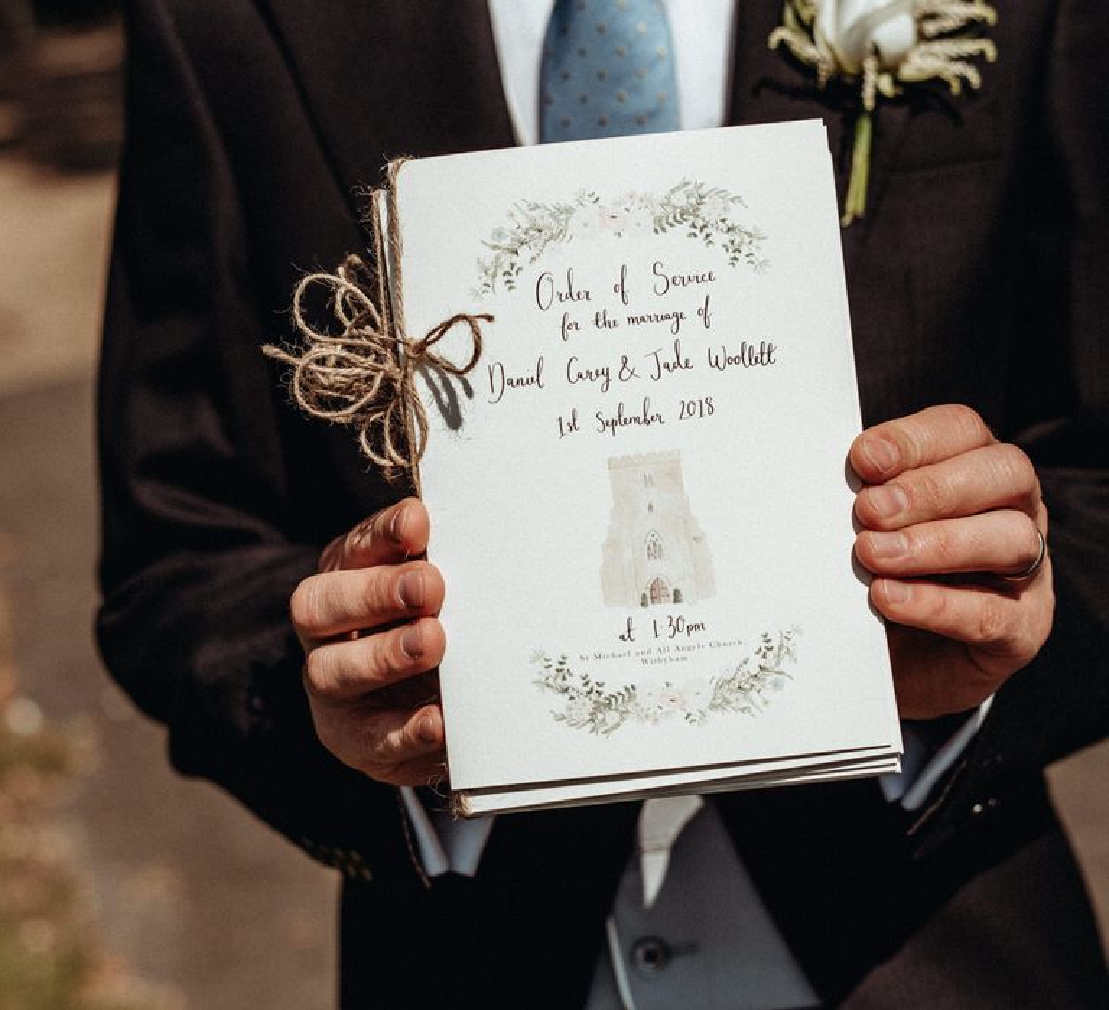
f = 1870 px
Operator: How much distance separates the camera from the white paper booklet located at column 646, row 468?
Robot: About 59.7 cm.
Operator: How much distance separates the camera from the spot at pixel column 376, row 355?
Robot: About 60.6 cm.
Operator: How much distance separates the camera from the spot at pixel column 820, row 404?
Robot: About 59.9 cm.
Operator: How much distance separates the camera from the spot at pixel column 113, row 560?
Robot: About 80.3 cm.
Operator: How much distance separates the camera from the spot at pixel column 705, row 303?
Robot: About 60.0 cm.
